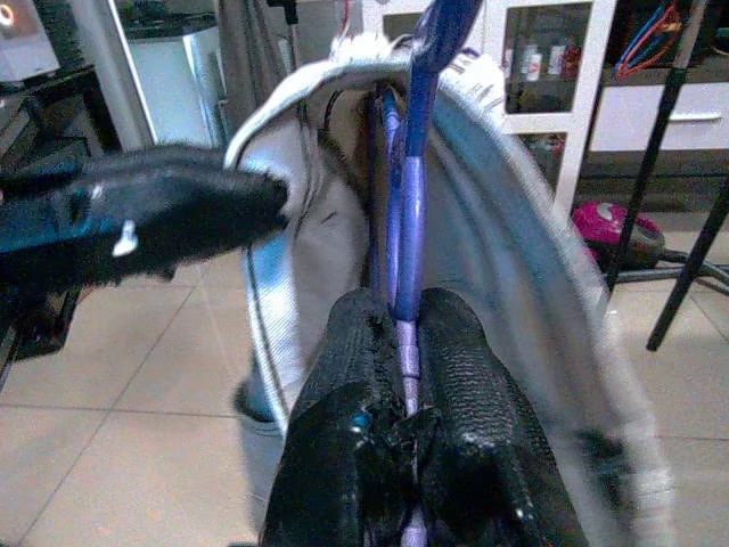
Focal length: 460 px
- What's the distance to the surface at x=263, y=205 from the camera position? Roughly is fine. Say it as you would aloud.
- twelve centimetres
- Looking at this photo, is the surface at x=309, y=193 farther from the camera than the surface at x=78, y=462?
- nope
- need distance the surface at x=440, y=301 to the surface at x=78, y=462
Roughly is fine. Say it as you would aloud.
- one hundred twenty-two centimetres
- Depth-wise, the surface at x=347, y=359 or the surface at x=52, y=268: which comes first?
- the surface at x=347, y=359
- Judging from the image, how far is the surface at x=52, y=268 from the surface at x=347, y=359? Roughly is fine. Say it as you would aloud.
- eight centimetres
- Give me the range from the camera to the surface at x=440, y=301. Roughly is fine. Say it as you would aloud.
- nine centimetres
